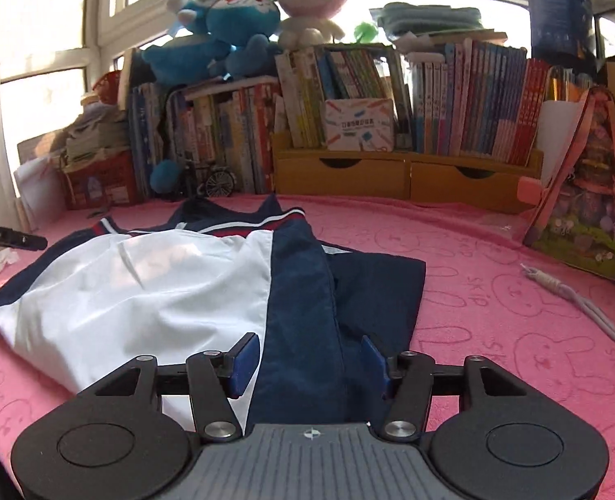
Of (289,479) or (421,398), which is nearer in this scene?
(289,479)

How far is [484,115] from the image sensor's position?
1.479ft

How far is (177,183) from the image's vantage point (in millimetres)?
645

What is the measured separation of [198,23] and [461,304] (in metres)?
0.711

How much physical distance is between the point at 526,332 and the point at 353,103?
0.451m

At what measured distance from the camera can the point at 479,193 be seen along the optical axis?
0.469 metres

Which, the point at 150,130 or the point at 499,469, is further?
the point at 150,130

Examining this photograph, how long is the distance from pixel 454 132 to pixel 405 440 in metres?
0.550

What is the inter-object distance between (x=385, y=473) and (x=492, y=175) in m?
0.540

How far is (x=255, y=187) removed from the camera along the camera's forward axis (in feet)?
2.158

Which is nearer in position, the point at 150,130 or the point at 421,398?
the point at 421,398

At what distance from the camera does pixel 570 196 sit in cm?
28.2

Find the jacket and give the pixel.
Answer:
(142, 288)

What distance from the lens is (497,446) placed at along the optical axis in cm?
4.3

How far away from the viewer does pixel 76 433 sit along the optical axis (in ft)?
0.141

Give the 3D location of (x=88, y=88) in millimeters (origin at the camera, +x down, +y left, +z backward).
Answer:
(-599, 787, -780)

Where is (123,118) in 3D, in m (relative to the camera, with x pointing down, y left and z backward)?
(-0.334, 0.458, -0.613)

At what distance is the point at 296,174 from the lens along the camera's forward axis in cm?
57.8
